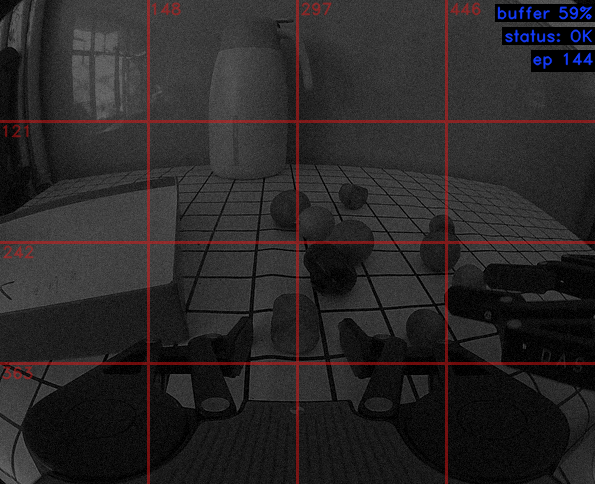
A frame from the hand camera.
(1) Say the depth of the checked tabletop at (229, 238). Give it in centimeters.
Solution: About 27.0 cm
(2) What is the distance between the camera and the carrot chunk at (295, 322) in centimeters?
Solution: About 15.0 cm
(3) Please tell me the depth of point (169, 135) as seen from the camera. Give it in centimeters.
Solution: About 49.7 cm
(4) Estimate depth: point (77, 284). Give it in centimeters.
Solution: About 18.8 cm
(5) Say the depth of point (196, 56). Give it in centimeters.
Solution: About 41.7 cm
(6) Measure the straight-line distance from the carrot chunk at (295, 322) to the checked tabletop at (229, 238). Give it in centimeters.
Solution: About 14.7 cm
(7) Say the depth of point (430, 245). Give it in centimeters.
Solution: About 22.9 cm
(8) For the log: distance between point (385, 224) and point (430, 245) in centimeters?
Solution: About 9.4 cm
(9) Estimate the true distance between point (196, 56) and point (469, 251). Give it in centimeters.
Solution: About 57.1 cm
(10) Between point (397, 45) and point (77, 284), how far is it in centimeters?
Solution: About 65.2 cm
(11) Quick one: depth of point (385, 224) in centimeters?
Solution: About 31.7 cm
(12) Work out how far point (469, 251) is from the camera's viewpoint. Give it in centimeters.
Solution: About 27.5 cm
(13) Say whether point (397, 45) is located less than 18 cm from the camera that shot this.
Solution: No
